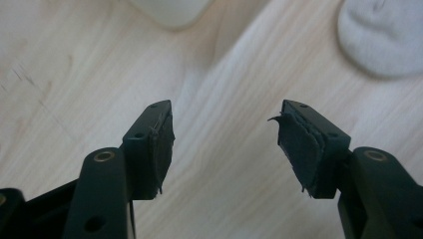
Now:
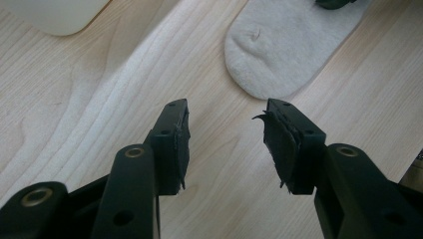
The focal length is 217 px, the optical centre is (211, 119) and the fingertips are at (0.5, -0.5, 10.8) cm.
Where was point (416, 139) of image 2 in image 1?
out of view
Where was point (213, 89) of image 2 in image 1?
[324, 68]
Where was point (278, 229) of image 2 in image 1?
out of view
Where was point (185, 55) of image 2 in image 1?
[293, 36]
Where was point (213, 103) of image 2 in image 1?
[325, 83]
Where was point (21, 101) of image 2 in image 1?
[145, 87]
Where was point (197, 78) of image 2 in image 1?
[306, 58]
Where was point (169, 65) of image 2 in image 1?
[276, 47]
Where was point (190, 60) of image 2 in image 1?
[298, 40]
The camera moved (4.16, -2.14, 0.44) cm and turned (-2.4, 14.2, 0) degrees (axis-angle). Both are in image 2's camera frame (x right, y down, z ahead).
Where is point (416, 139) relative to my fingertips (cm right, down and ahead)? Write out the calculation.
In image 1: out of view, so can't triangulate
Depth ≈ 17.9 cm
Right of the camera ≈ 17.1 cm
Down from the camera ≈ 1.7 cm
From the fingertips = (right, down, depth) − fingertips = (17.1, 1.7, 17.9) − (0.5, -0.5, 10.8) = (16.6, 2.2, 7.1) cm
Between the fingers? no
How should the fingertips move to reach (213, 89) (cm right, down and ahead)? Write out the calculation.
In image 1: (324, 68)
Lens distortion: small
Corrected for the turn = (324, 68) rotated by (2.4, -14.2, 0) degrees = (263, 63)
Shift in x = 263 − 213 = 50 px
Pixels from centre = 263 − 211 = 52 px
Depth = (focal length × move right − pixels from centre × move ahead) / shift = (217 × 4.16 − 52 × 0.44) / 50 = (902.72 − 22.88) / 50 = 879.84 / 50 = 17.6 cm
Right of the camera = (x − centre x) × depth / focal length = (213 − 211) × 17.6 / 217 = 0.2 cm
Down from the camera = (y − centre y) × depth / focal length = (89 − 119) × 17.6 / 217 = -2.4 cm
From the fingertips = (right, down, depth) − fingertips = (0.2, -2.4, 17.6) − (0.5, -0.5, 10.8) = (-0.3, -1.9, 6.8) cm
Between the fingers? no
